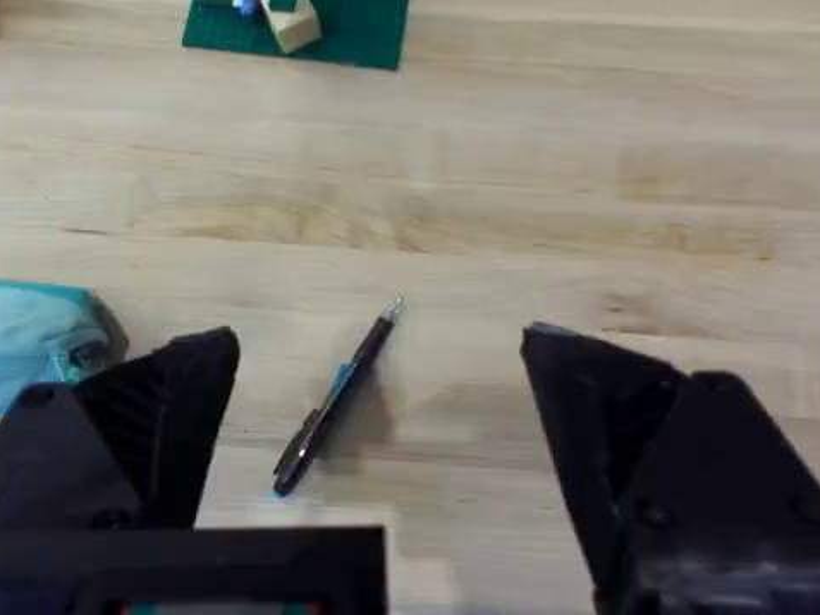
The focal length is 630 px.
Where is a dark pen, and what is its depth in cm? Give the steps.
Pixel: (337, 395)
Edge pixels: (274, 494), (393, 301)
Apparent size = √((393 − 274)² + (494 − 301)²) = 227 px
Physical size ≈ 14.1 cm
Distance = focal length × physical size ÷ apparent size = 630 × 14.1 ÷ 227 = 39.1 cm
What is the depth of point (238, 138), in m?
0.44
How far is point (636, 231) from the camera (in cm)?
41.8
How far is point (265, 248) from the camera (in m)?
0.42
